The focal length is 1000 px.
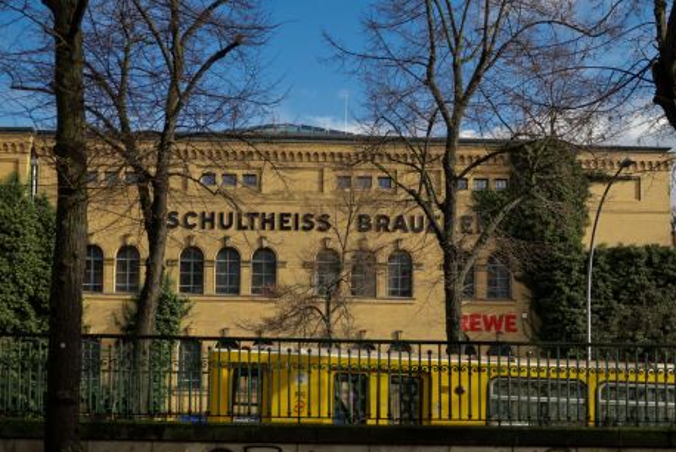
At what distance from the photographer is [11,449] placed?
11.7 meters

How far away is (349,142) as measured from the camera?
1653 inches

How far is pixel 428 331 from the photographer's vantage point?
42.0 m

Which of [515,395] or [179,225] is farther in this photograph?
[179,225]

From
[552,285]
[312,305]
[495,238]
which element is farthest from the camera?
[552,285]

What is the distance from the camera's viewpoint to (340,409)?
40.4 feet

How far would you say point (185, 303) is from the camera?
137 feet

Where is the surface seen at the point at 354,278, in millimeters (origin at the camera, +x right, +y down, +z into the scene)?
(682, 2096, 40133)

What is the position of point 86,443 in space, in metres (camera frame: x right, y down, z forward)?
(-2.90, 2.51, 11.66)

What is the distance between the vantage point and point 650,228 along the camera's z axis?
43.9 meters

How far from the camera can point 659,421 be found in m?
12.3

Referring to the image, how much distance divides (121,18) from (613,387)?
8.37m

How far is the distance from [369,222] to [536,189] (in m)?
19.2

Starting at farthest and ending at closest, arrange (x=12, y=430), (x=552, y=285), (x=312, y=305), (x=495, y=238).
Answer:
(x=552, y=285), (x=312, y=305), (x=495, y=238), (x=12, y=430)

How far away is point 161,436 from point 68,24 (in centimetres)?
474

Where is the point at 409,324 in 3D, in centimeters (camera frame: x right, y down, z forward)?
(301, 412, 4208)

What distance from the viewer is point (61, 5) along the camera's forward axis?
34.4ft

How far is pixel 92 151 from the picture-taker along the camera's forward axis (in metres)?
16.4

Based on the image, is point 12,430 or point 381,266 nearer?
point 12,430

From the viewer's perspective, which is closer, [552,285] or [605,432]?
[605,432]

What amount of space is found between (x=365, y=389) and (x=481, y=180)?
30.3 m

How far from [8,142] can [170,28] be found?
28.9 m

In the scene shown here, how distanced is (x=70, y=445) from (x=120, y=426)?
1796mm
